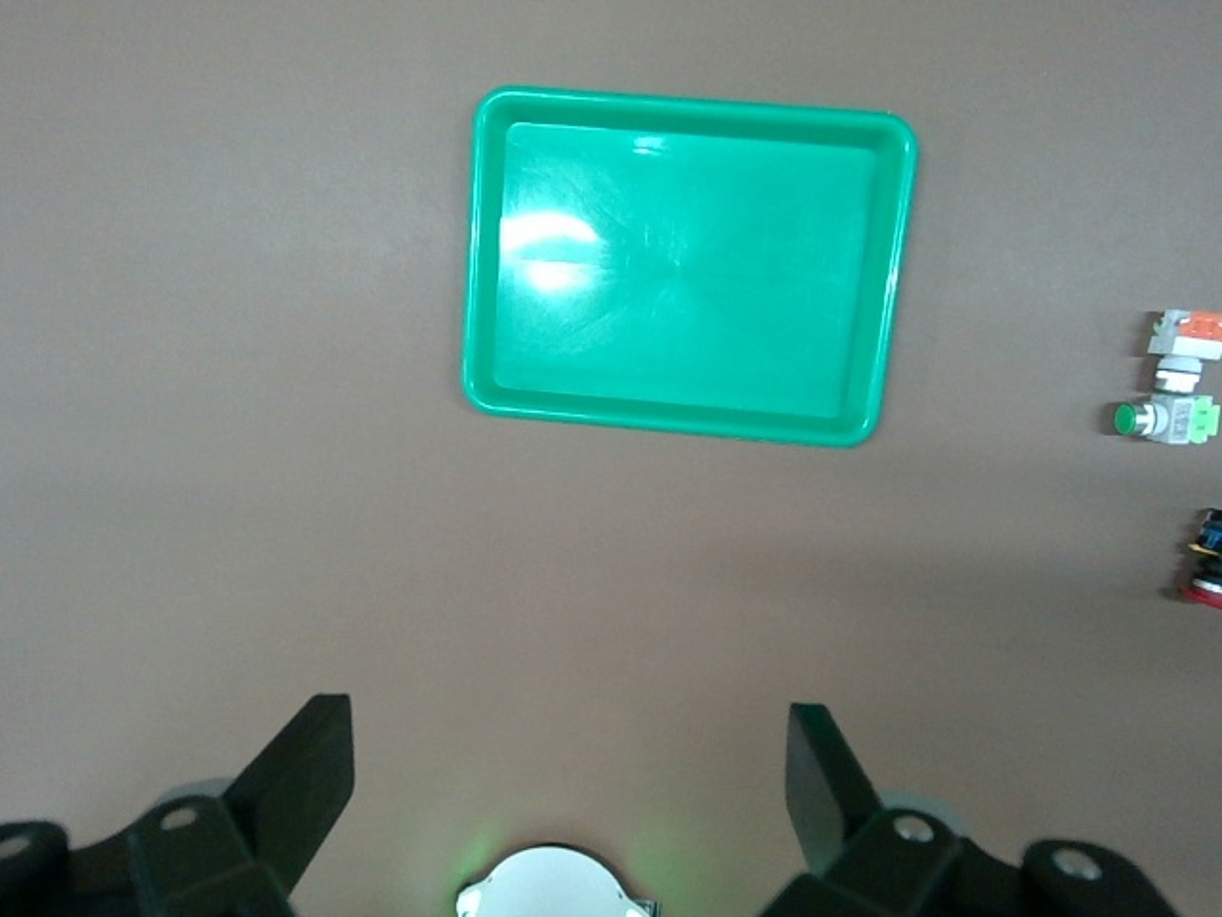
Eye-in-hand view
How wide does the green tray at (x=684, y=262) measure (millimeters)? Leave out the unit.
332
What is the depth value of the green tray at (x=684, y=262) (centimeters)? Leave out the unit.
60
